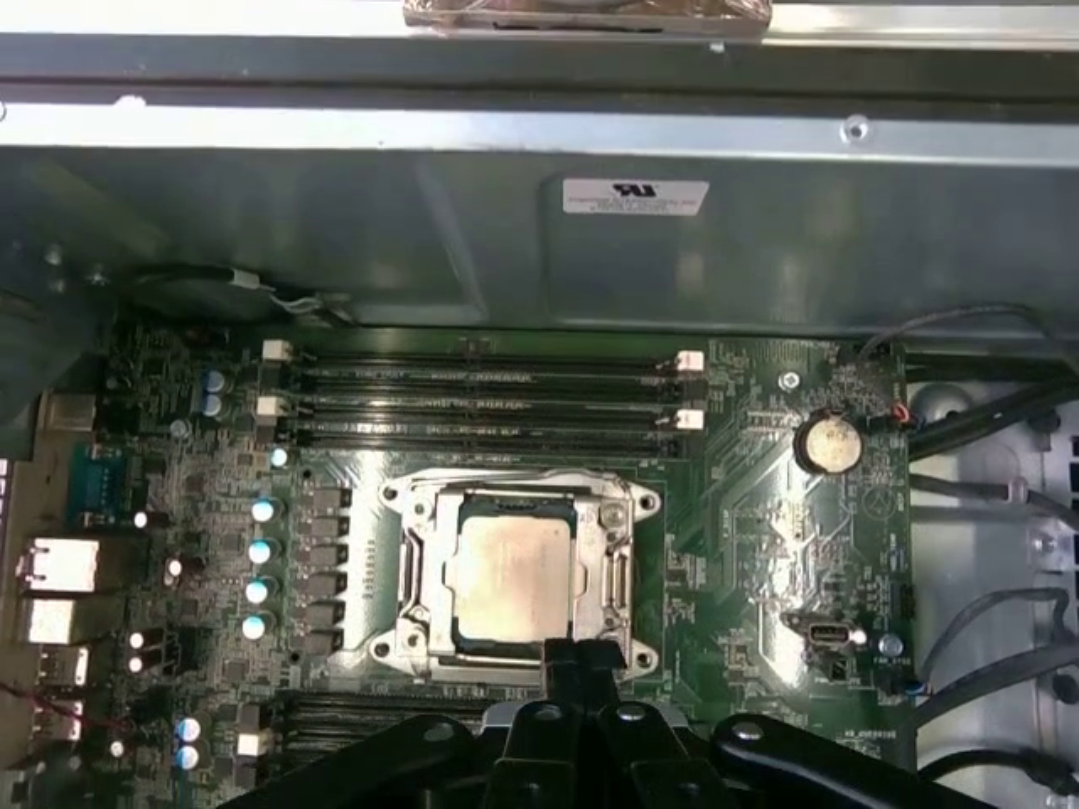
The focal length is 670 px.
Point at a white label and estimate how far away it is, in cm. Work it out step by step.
Pixel: (631, 198)
Edges: (563, 195), (701, 199)
Size in pixels = sqrt((701 - 563)^2 + (199 - 195)^2) = 138 px
Real size ≈ 3.0 cm
Depth = focal length * real size / size in pixels = 670 * 3.0 / 138 = 14.6 cm
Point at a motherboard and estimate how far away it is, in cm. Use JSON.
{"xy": [331, 531], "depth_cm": 24.3}
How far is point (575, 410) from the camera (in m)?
0.25
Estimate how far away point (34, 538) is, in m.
0.22
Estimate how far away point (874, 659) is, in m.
0.24
